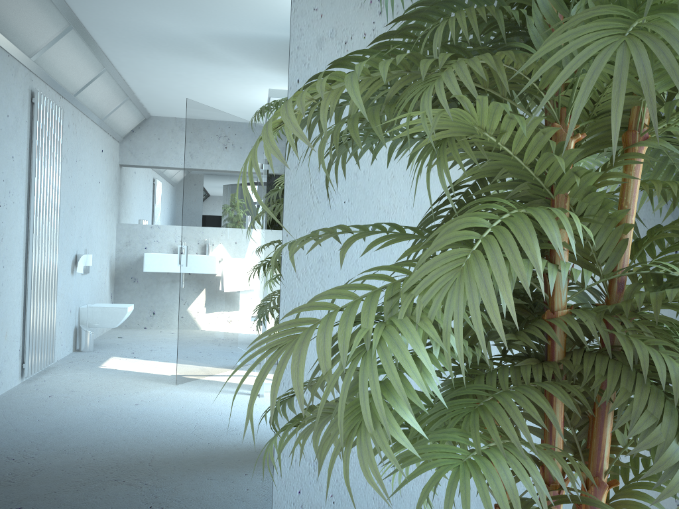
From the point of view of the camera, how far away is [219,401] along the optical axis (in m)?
1.86

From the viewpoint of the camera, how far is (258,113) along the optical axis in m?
1.87

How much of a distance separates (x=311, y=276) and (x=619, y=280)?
3.81 ft

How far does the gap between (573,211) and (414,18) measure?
1.51ft

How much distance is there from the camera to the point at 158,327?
1.83m

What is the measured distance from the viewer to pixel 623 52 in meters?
0.48

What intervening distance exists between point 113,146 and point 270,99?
1.66 feet

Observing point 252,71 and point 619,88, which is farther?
point 252,71

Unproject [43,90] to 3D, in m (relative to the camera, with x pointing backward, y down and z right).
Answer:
(-1.77, -0.49, -0.89)

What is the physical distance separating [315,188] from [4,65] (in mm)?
997

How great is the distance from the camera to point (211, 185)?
6.06ft

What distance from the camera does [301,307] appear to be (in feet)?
2.34

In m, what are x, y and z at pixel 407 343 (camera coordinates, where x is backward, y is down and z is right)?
(-0.66, 0.10, 0.08)

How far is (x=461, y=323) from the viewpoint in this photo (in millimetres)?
625

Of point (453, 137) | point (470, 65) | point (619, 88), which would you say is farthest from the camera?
point (453, 137)

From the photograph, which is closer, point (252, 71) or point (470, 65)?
point (470, 65)

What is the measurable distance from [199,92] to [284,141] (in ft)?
0.99

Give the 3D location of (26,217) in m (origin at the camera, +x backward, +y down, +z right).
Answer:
(-1.77, -0.11, -0.94)

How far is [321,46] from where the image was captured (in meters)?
1.88

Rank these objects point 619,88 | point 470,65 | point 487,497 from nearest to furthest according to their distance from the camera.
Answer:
point 619,88 < point 487,497 < point 470,65

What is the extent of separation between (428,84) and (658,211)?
172cm

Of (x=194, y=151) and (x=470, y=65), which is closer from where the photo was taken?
(x=470, y=65)

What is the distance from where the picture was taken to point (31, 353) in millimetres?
1772
